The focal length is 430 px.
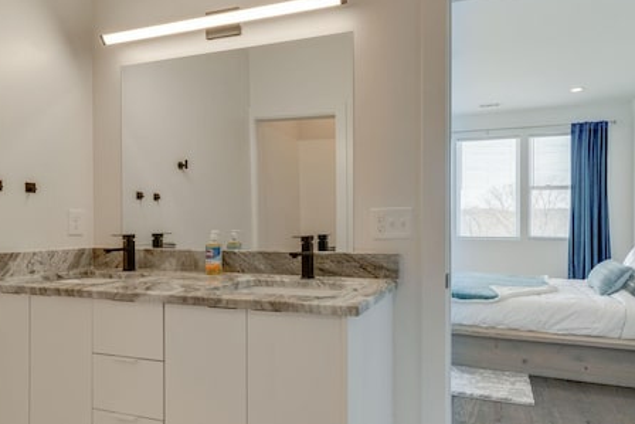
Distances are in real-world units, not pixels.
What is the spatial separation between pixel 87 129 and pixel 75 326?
1.11 metres

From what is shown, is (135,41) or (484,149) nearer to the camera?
(135,41)

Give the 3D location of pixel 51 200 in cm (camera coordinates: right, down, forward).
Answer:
(-120, -5, 205)

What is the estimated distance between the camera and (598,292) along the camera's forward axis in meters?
3.22

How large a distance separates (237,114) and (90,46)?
884 millimetres

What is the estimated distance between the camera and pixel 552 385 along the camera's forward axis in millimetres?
2819

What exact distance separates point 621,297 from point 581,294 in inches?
10.1

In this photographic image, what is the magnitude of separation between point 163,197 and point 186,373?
103 cm

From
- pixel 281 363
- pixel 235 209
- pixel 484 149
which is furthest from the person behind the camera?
pixel 484 149

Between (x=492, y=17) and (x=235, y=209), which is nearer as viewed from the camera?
(x=235, y=209)

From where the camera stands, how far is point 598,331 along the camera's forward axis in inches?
109

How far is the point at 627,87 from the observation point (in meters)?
4.22

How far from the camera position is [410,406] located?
1589 millimetres

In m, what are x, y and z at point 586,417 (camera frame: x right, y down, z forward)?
(1.53, 1.17, 2.35)

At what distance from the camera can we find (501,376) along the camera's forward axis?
2.96 metres

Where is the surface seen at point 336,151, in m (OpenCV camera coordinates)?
(0.08, -0.25, 1.77)

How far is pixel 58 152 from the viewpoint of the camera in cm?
208

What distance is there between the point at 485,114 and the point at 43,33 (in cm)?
470

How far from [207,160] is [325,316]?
1.17 meters

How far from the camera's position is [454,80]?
1.74m

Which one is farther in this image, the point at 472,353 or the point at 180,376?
the point at 472,353

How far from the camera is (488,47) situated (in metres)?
3.24

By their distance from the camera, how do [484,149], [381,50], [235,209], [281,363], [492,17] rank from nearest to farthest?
[281,363] < [381,50] < [235,209] < [492,17] < [484,149]
